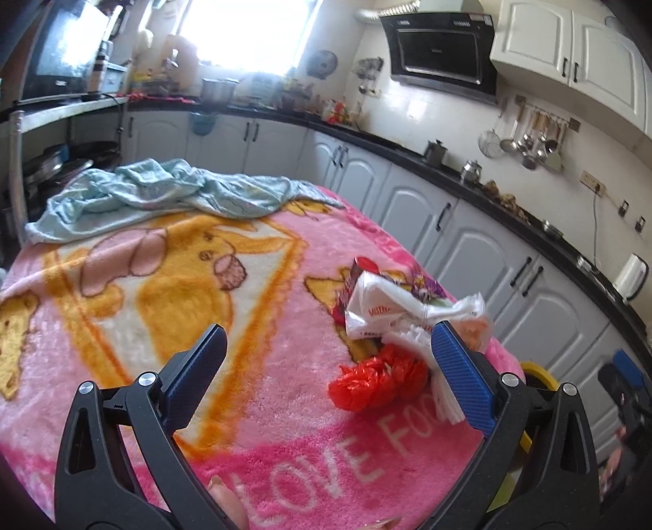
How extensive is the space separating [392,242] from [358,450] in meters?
0.471

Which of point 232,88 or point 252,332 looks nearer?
point 252,332

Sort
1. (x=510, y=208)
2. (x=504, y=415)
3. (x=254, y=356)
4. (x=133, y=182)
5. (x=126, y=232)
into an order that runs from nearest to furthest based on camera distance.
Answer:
1. (x=504, y=415)
2. (x=254, y=356)
3. (x=126, y=232)
4. (x=133, y=182)
5. (x=510, y=208)

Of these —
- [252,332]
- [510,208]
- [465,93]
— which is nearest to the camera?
[252,332]

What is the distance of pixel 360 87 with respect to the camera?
190.8cm

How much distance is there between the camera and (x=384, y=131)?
1.799m

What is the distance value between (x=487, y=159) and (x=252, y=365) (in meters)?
1.587

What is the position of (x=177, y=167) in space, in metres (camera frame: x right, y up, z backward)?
(-0.334, 0.208, -0.468)

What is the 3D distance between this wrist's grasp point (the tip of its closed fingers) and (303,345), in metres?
0.159

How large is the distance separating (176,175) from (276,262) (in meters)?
0.302

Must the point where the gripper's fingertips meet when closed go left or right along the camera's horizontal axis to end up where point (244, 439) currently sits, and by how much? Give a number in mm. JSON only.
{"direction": "left", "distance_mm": 68}

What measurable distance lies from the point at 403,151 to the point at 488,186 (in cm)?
65.7

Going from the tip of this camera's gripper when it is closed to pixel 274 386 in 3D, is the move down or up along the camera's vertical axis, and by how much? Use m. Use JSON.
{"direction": "down", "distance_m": 0.089}

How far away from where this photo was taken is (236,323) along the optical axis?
268mm

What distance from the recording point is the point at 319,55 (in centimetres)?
173.4

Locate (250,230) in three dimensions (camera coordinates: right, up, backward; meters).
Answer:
(-0.140, 0.053, -0.447)

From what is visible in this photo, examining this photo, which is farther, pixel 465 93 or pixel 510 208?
pixel 465 93

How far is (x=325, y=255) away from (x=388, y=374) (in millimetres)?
273

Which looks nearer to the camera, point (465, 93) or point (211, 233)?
point (211, 233)

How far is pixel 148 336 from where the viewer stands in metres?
0.207

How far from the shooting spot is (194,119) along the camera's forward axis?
1159 millimetres

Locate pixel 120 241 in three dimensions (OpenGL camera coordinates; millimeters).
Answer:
(-318, 28, -293)

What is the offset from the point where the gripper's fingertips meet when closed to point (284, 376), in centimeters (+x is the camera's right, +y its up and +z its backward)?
(-4.1, -8.3, -10.2)

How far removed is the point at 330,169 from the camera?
4.982ft

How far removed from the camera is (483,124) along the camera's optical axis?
1154 mm

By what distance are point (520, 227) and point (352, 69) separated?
219.2 centimetres

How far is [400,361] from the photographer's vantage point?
229 mm
